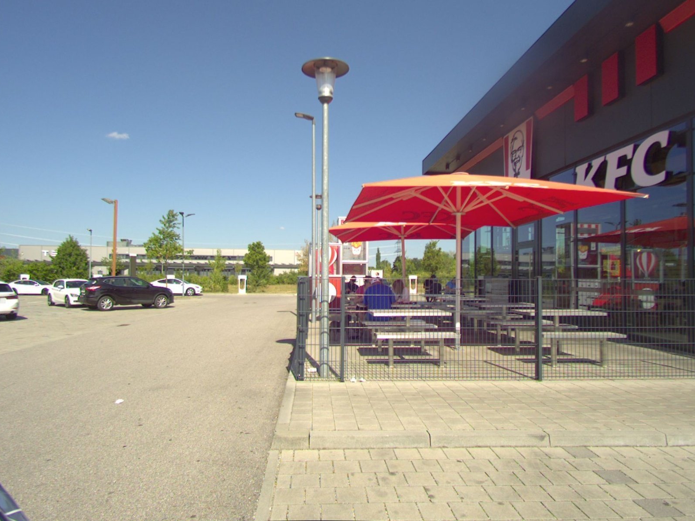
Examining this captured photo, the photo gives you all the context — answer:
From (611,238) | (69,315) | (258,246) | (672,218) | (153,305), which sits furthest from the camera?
(258,246)

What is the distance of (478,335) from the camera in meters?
9.52

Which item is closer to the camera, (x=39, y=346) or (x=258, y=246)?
(x=39, y=346)

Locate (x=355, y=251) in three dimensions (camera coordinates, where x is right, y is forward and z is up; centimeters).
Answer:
(34, 1822, 35)

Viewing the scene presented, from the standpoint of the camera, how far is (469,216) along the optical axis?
31.9 ft

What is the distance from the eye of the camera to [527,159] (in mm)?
13287

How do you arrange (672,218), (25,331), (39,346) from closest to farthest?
(39,346), (25,331), (672,218)

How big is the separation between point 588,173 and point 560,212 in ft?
9.56

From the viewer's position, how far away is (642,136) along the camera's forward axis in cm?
917

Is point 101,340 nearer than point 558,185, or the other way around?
point 558,185

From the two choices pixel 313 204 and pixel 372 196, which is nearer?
pixel 372 196

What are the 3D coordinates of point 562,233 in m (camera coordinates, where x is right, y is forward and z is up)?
(9.49, 19.83, 1.15)

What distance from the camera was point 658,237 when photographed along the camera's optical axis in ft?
47.6

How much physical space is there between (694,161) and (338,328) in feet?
22.7

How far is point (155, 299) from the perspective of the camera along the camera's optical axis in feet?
68.8

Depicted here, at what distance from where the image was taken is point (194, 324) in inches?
544

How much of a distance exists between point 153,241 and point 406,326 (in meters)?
27.2

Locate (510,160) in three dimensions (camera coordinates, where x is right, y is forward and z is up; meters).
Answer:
(5.22, 14.28, 3.12)

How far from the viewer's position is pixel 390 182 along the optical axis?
19.9 feet

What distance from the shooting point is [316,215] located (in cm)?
1235

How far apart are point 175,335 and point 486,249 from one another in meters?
44.4

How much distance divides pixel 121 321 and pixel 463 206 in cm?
1317

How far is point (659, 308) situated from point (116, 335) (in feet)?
53.6
